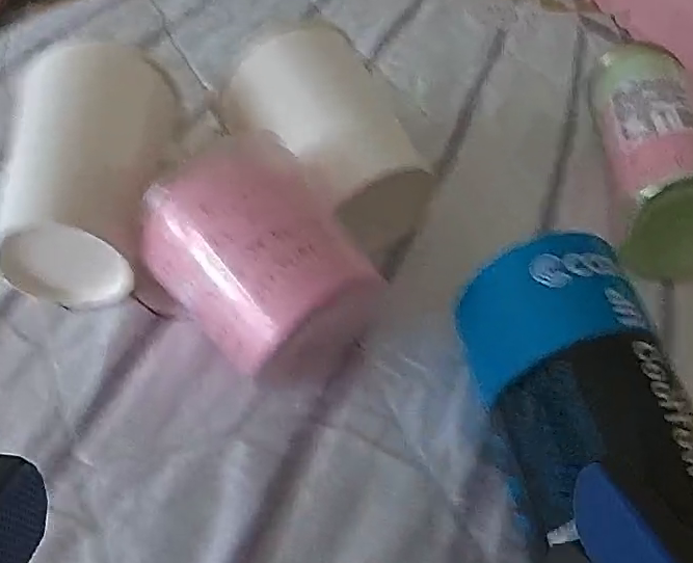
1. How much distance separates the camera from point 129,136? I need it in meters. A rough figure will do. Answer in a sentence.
From the viewpoint of this photo, point 129,136 is 0.22m away.
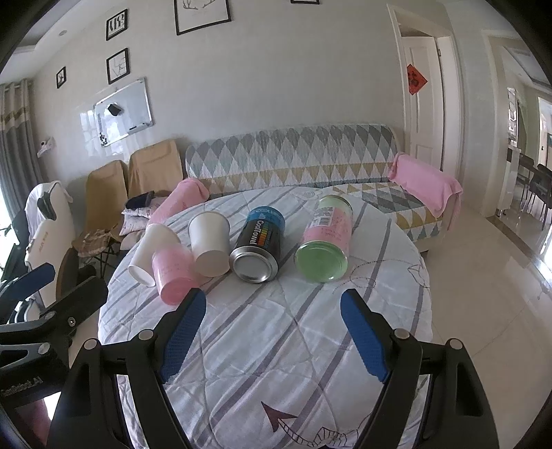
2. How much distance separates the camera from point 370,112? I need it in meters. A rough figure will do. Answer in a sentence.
From the viewpoint of this photo, point 370,112 is 1.35m away.
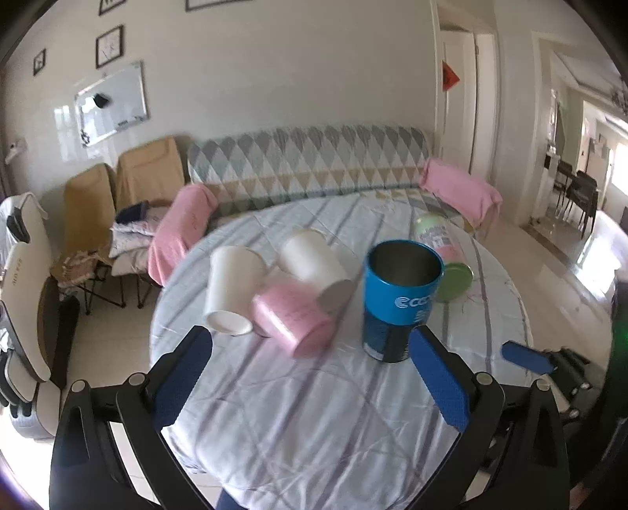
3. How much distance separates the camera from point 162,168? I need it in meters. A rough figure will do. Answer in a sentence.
From the viewpoint of this photo, point 162,168 is 1.19m away.
